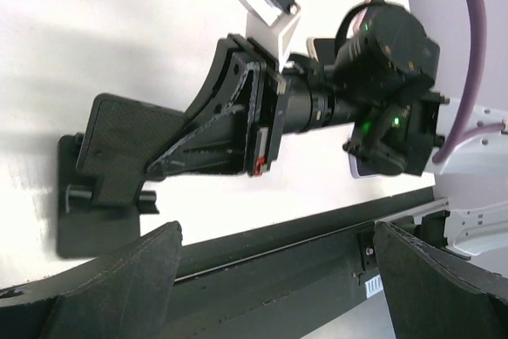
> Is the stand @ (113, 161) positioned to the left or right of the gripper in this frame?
Left.
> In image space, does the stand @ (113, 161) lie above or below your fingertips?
Above.
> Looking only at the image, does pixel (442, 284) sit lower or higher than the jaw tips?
Lower.
